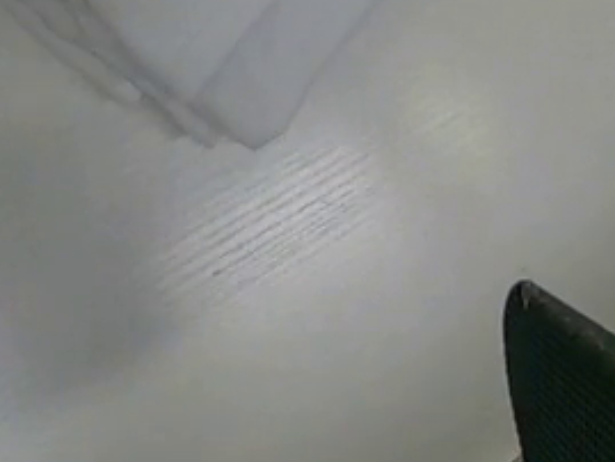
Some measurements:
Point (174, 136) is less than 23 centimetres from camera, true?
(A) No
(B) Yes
A

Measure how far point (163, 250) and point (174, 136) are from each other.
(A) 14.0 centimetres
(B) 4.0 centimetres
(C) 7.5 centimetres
B

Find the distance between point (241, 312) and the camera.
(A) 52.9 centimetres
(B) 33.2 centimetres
B

